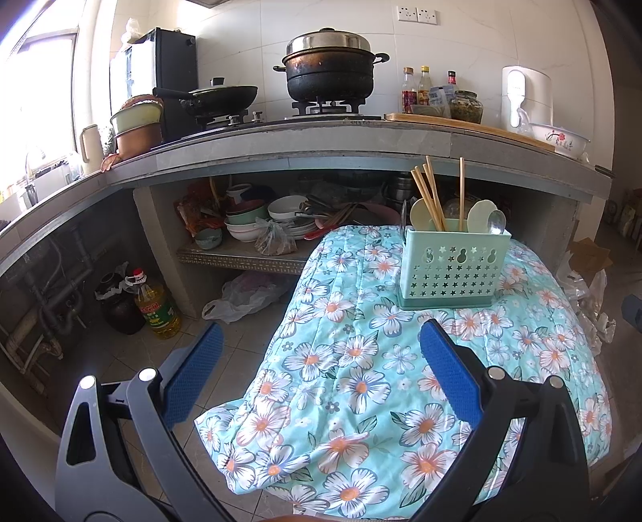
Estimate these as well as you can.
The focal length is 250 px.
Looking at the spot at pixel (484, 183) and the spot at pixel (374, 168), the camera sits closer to the spot at pixel (374, 168).
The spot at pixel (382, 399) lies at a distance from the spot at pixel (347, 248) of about 14 inches.
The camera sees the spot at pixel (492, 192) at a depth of 34 inches.
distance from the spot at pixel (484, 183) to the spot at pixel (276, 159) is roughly 35 inches
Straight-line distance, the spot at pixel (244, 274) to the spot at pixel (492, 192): 48 inches.
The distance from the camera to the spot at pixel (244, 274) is 47 inches.
